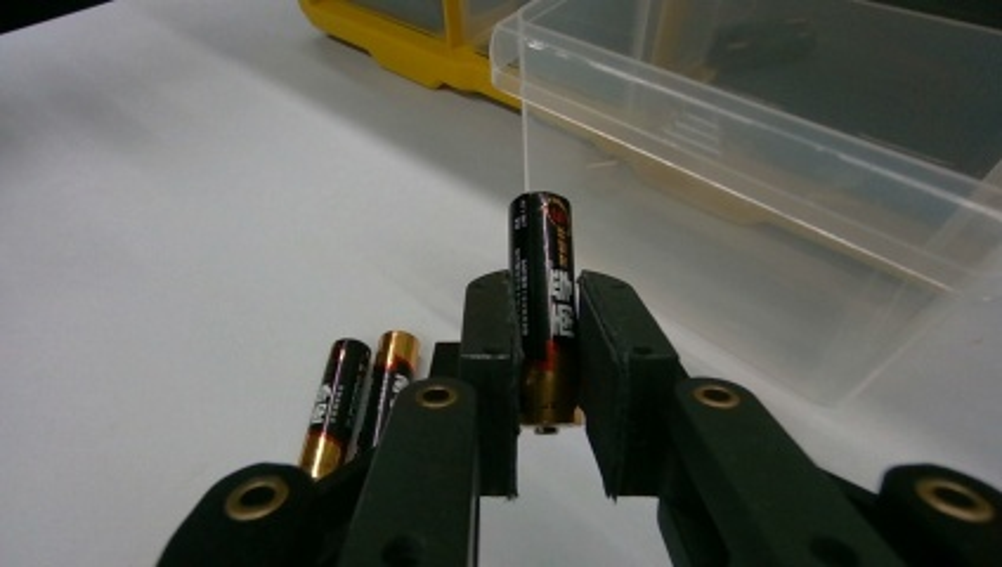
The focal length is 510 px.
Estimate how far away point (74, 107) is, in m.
0.311
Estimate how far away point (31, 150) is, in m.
0.283
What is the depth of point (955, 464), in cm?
15.3
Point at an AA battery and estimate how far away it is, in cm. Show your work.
Location: (329, 433)
Endpoints: (316, 404), (352, 413)
Apparent size = sqrt((352 - 316)^2 + (413 - 404)^2) = 37 px
Physical size ≈ 1.2 cm
Depth = focal length * physical size / apparent size = 510 * 1.2 / 37 = 16.5 cm
